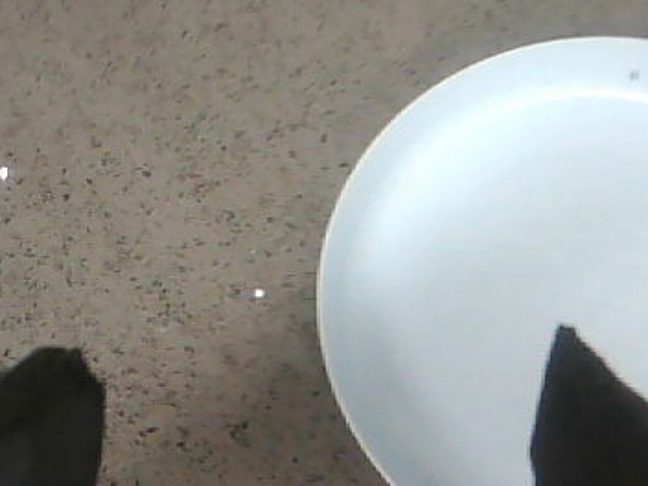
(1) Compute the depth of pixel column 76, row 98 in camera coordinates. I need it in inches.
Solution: 14.4 inches
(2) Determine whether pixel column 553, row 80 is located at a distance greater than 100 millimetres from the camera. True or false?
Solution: True
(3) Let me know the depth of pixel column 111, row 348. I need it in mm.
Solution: 327 millimetres
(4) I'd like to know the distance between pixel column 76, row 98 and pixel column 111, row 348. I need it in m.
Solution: 0.107 metres
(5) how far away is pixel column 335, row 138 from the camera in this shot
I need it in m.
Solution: 0.342 metres
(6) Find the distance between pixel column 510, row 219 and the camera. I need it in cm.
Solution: 31.7 centimetres
